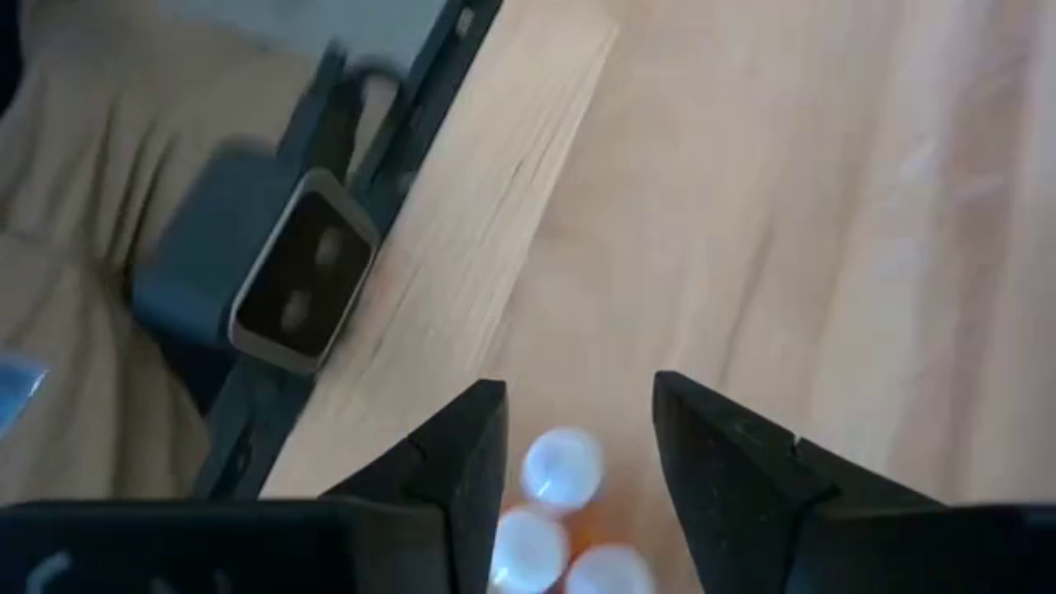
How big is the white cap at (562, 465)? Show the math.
Actual span: about 1.7 cm
Edge pixels: (562, 428), (562, 512)
Span in the image = 512 - 428 = 84 px
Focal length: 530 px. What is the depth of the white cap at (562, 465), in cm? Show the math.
Depth = focal length * actual span / span in the image = 530 * 1.7 / 84 = 10.7 cm
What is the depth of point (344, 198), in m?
0.138
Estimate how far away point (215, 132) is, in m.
0.412
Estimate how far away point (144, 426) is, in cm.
40.0
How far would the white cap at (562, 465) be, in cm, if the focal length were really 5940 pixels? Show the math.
Depth = focal length * actual span / span in the image = 5940 * 1.7 / 84 = 120.2 cm
